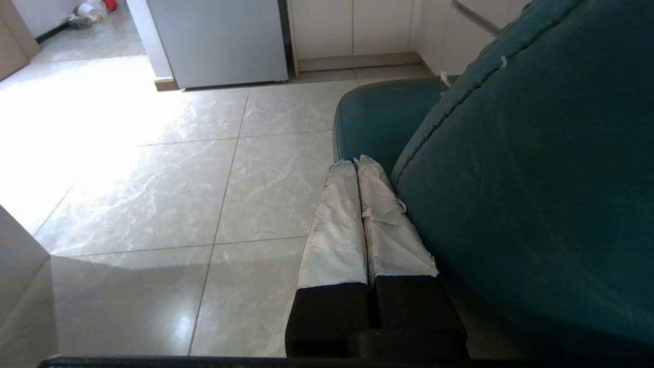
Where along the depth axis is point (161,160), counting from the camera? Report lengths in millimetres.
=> Around 1315 millimetres
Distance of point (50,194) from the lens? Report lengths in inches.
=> Around 47 inches
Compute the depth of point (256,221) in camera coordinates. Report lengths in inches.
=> Around 41 inches
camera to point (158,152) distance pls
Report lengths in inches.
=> Around 53 inches
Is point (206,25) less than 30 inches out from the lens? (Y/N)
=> N
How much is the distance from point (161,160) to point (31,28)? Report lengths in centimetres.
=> Around 214 centimetres
